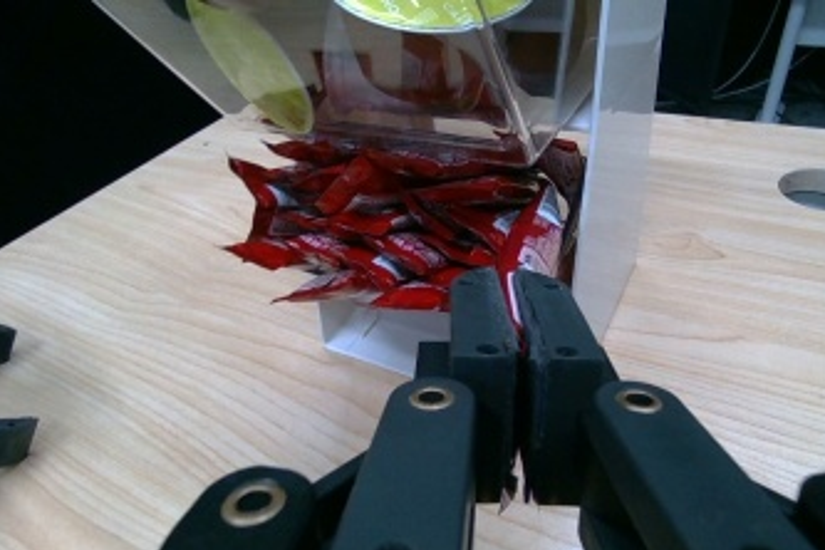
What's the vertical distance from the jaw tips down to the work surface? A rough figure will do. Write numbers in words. Thirteen centimetres
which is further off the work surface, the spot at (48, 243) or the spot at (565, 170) The spot at (565, 170)
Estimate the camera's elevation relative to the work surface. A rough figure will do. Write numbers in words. Twenty-one centimetres
